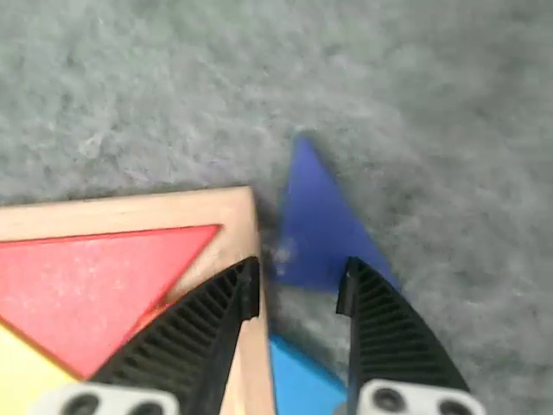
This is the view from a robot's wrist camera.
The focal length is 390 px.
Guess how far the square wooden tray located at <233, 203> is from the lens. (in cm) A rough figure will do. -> Its depth is about 13 centimetres.
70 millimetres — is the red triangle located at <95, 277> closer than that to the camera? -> no
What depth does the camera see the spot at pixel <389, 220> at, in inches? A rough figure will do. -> About 5 inches.
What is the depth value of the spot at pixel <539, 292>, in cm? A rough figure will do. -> That's 14 centimetres.
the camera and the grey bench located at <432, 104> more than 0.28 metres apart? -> no
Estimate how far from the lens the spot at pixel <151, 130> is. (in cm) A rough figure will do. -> Somewhere near 13 centimetres.
